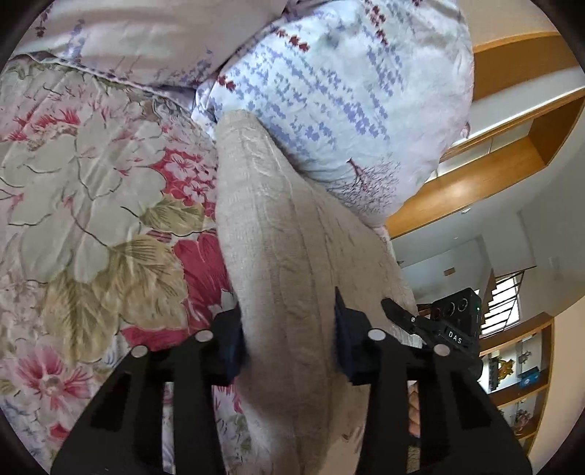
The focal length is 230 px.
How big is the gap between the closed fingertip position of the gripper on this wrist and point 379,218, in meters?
0.283

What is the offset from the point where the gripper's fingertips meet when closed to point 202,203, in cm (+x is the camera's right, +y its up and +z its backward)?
(-6.1, 5.9, -1.4)

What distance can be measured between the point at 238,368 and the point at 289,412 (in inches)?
1.24

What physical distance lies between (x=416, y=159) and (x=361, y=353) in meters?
0.299

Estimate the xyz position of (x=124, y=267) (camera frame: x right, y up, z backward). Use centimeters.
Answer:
(-8.3, -1.4, -8.9)

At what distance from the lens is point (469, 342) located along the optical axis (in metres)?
0.162

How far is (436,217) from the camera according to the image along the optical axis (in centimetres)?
139.5

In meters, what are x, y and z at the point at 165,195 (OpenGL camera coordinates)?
(-0.077, 0.027, -0.121)

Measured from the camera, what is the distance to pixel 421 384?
6.2 cm

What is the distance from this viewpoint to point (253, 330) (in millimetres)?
91

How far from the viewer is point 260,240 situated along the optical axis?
0.348ft

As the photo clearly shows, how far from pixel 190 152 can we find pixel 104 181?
7.3cm

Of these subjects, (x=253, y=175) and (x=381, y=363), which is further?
(x=253, y=175)

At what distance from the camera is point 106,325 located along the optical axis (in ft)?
0.227

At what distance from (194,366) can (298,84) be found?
0.653 ft

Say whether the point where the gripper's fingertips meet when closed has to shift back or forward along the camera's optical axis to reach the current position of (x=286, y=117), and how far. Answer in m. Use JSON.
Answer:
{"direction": "forward", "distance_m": 0.044}

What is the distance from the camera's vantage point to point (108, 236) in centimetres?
8.4

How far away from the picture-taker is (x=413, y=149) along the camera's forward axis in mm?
258

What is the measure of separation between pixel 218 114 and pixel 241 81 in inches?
1.37

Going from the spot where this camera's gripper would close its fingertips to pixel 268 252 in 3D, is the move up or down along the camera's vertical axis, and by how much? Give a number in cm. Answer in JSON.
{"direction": "up", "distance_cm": 2.8}

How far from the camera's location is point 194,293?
4.66 inches

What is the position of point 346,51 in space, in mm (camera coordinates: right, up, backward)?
(48, 165, -143)

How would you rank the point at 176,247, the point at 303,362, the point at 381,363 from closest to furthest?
1. the point at 381,363
2. the point at 303,362
3. the point at 176,247

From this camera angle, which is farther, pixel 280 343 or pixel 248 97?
pixel 248 97

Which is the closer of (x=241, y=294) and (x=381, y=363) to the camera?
(x=381, y=363)

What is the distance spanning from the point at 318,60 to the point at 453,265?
5.368 m

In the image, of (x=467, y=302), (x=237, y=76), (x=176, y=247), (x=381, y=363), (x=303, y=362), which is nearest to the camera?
(x=381, y=363)
